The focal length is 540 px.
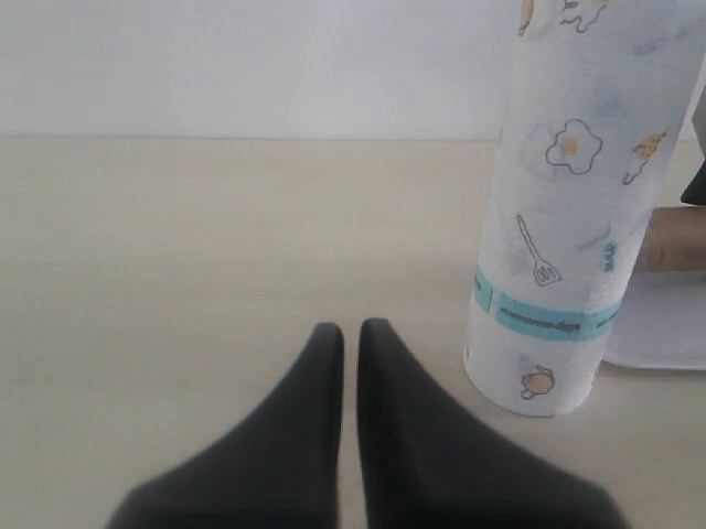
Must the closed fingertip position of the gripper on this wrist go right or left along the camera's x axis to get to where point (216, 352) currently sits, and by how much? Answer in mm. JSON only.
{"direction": "left", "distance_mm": 92}

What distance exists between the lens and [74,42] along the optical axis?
0.62 meters

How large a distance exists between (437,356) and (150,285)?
0.744 ft

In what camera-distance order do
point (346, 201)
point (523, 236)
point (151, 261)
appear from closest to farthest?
point (523, 236) < point (151, 261) < point (346, 201)

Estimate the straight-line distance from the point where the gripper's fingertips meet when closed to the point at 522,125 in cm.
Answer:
18.1

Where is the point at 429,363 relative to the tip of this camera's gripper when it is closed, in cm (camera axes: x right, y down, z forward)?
(5.1, 5.0, 24.1)

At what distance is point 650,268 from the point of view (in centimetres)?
44.0

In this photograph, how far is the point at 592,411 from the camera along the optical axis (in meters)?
0.33

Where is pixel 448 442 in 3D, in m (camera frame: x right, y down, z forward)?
(0.012, 0.026, 0.069)

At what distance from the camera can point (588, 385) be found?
32.7 cm

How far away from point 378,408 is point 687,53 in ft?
0.71

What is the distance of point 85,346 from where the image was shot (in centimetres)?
36.9

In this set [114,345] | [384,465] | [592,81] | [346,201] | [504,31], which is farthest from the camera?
[504,31]

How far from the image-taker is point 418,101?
65.6 centimetres

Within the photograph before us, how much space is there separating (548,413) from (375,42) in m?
0.45

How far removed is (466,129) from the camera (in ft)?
2.22

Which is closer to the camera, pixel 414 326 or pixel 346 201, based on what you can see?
pixel 414 326

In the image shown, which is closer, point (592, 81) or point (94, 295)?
point (592, 81)

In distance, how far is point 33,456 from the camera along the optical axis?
0.30 metres

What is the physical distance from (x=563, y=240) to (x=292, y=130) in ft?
1.53

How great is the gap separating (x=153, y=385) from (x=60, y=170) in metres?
0.36

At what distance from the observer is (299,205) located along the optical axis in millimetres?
539

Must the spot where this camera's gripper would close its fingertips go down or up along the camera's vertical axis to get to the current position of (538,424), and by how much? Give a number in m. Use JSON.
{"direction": "down", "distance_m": 0.077}

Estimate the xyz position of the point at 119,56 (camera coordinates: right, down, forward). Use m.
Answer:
(-0.264, -0.209, 0.626)

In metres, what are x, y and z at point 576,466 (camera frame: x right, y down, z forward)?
(0.123, 0.123, 0.298)

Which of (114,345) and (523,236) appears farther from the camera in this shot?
(114,345)

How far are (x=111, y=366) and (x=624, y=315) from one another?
0.36 meters
